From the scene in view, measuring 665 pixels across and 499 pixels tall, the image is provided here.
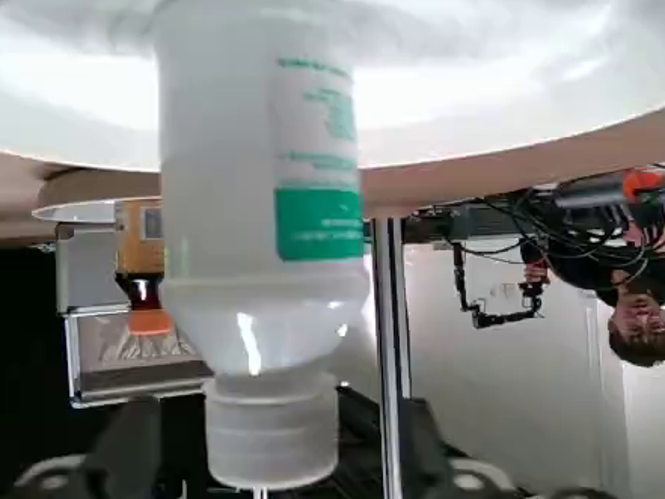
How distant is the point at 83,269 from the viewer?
2.407ft

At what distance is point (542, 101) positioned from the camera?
0.185 metres

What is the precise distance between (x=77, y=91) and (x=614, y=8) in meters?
0.134

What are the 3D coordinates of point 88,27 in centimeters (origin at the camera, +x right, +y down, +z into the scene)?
(-5.3, -4.8, 12.3)

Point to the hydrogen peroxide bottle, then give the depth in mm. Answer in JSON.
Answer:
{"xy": [266, 238], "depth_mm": 110}

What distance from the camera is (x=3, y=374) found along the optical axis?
4.528 ft

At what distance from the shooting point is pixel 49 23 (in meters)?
0.117

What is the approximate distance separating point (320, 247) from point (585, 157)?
37.0 cm

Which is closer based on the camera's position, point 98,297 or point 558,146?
point 558,146

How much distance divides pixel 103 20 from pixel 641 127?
11.18 inches

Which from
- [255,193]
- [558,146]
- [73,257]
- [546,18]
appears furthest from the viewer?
[73,257]

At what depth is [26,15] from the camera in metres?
0.112

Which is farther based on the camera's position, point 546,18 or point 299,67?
point 546,18

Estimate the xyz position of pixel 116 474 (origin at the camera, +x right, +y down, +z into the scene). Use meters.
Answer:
(-0.042, 0.044, 0.114)

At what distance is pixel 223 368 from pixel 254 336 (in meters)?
0.012

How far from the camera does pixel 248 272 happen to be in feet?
0.362

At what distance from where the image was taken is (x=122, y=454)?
0.118m

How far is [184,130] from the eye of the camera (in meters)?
0.115
